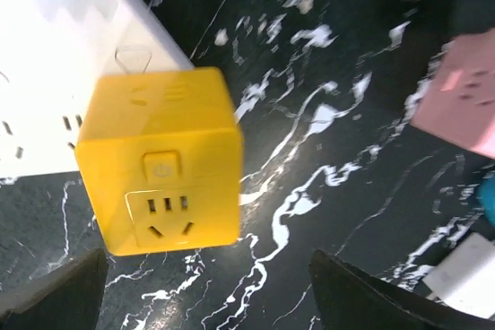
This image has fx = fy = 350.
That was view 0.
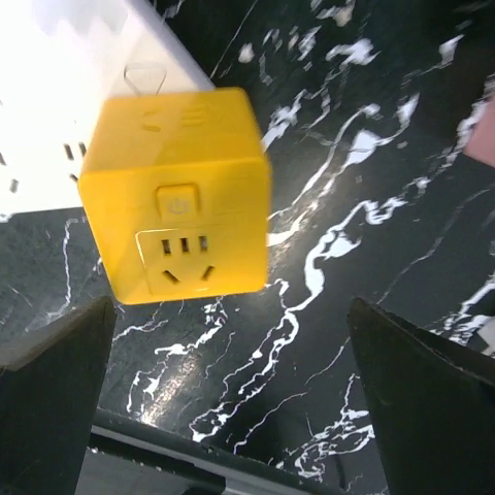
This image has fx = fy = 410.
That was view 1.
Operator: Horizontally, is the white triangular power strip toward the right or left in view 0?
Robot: left
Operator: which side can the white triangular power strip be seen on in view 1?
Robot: left
